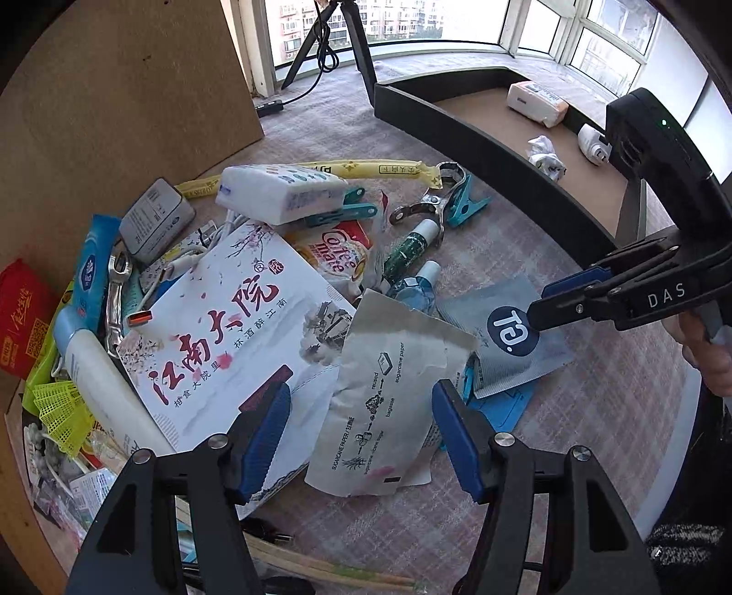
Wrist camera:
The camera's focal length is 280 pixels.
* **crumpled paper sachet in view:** Yes.
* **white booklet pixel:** (229, 330)
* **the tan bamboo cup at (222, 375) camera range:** Not in view.
